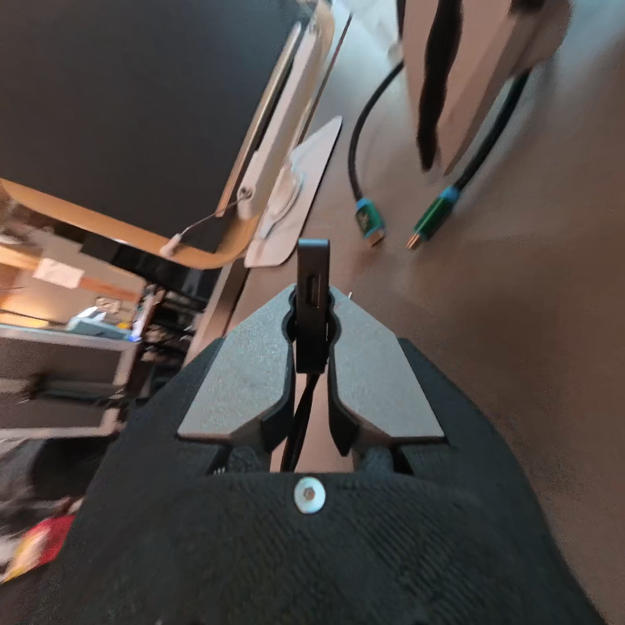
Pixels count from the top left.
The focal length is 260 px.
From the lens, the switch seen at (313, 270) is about 104 mm away.
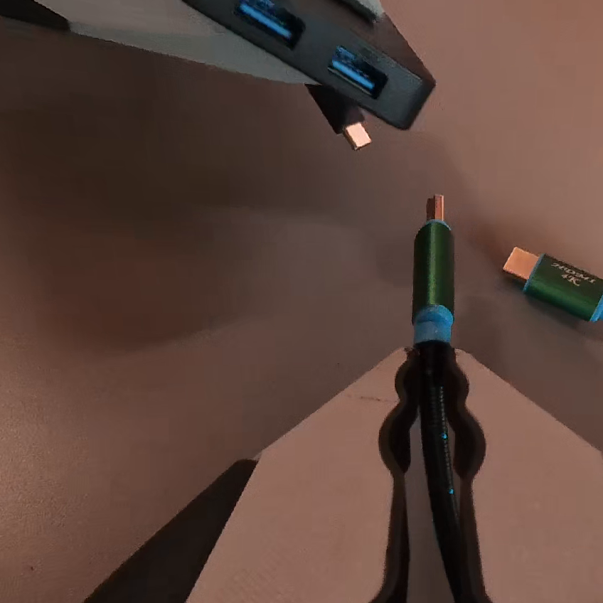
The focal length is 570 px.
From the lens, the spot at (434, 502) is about 142 mm away.
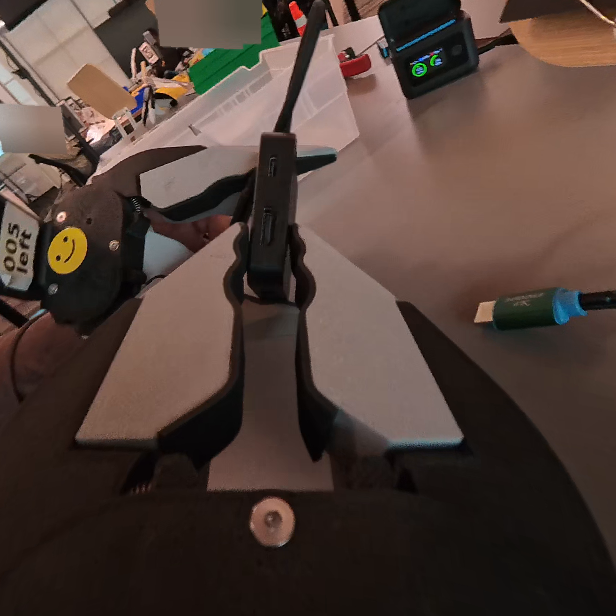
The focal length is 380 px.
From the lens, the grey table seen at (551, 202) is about 225 mm away.
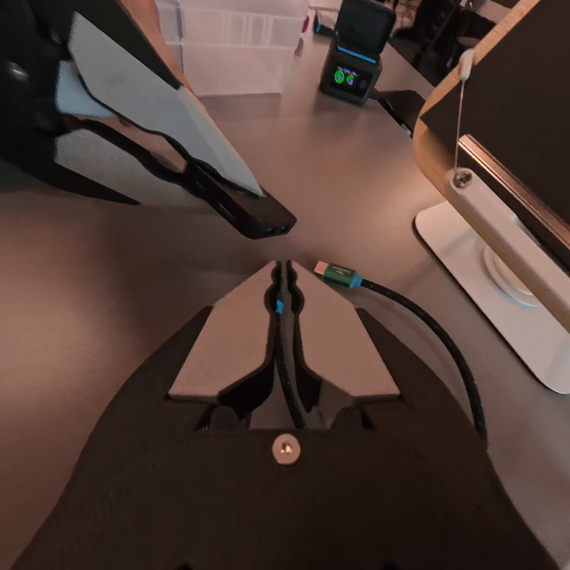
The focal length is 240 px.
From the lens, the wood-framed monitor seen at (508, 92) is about 162 mm away.
